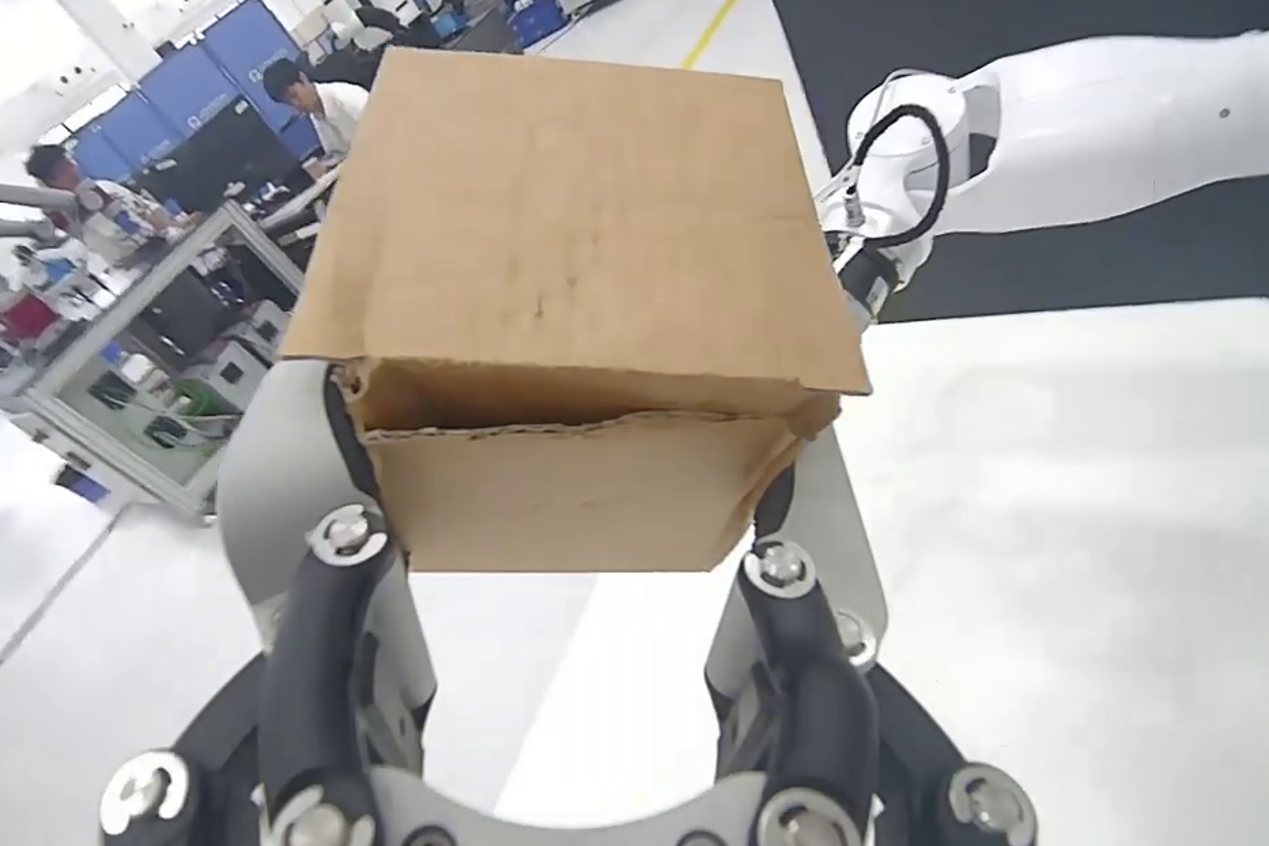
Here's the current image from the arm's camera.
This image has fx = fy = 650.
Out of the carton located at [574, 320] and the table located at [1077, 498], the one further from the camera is the table.
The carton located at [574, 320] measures 3.3 inches across.
